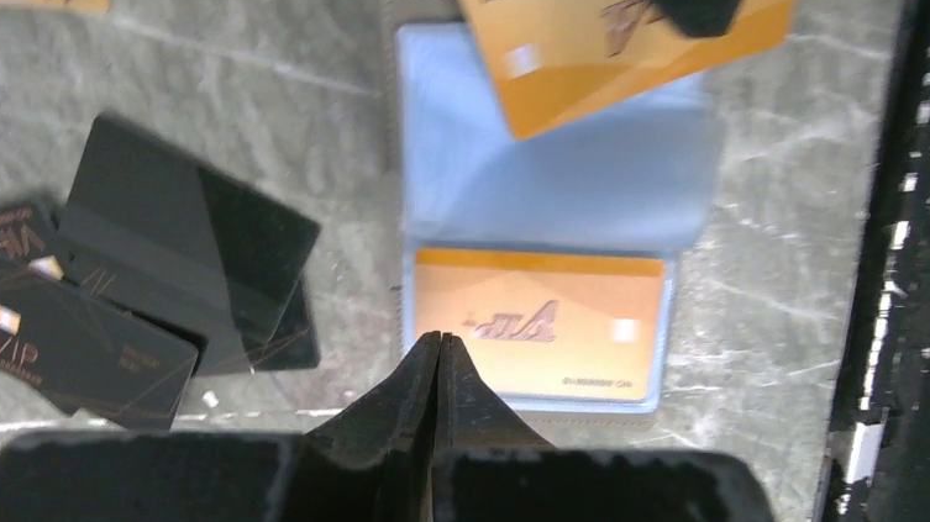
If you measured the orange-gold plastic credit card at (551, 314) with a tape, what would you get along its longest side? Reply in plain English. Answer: My estimate is 8.5 cm.
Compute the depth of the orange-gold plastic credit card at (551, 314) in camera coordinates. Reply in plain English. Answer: Depth: 18.8 cm.
